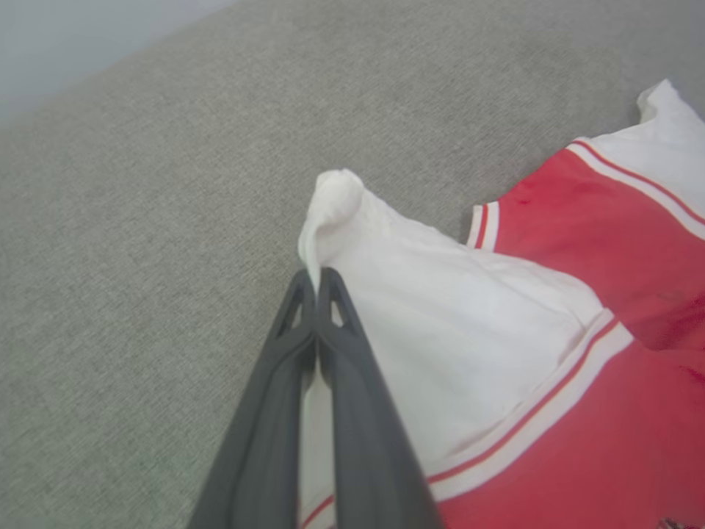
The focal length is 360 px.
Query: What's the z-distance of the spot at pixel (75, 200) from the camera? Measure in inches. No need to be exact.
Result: 8
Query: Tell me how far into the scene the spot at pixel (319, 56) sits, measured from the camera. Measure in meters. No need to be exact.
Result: 0.25
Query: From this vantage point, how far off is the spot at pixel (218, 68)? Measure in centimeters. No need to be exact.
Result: 24
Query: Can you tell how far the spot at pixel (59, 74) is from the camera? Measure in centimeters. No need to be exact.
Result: 35
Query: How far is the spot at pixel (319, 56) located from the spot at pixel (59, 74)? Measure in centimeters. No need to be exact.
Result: 32
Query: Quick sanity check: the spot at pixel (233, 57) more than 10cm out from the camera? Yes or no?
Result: yes
